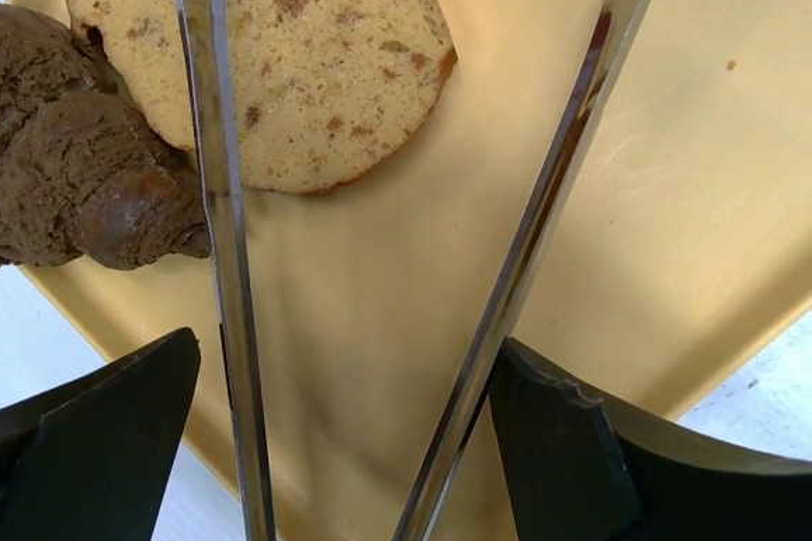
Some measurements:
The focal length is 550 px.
**Question:** Printed on a clear overhead transparency and flipped over, which side of the slice at pixel (x=344, y=58) would the croissant at pixel (x=40, y=170) show up on, left or right?
**Answer:** Right.

**Question:** Would the part of the yellow tray at pixel (x=679, y=263) be in the half of this photo touching the neighbouring image if the neighbour went on the left?
**Answer:** No.

**Question:** A scanner reads this picture one horizontal line at a time, beginning with the bottom line. Which of the slice at pixel (x=344, y=58) or the croissant at pixel (x=40, y=170) does it reach first?
**Answer:** The croissant.

**Question:** If the screen darkens row by row starting at the bottom, which of the slice at pixel (x=344, y=58) or the croissant at pixel (x=40, y=170) goes dark first?
**Answer:** The croissant.

**Question:** Gripper's leading side when heading for the croissant at pixel (x=40, y=170), camera view: right or left?
**Answer:** Left.

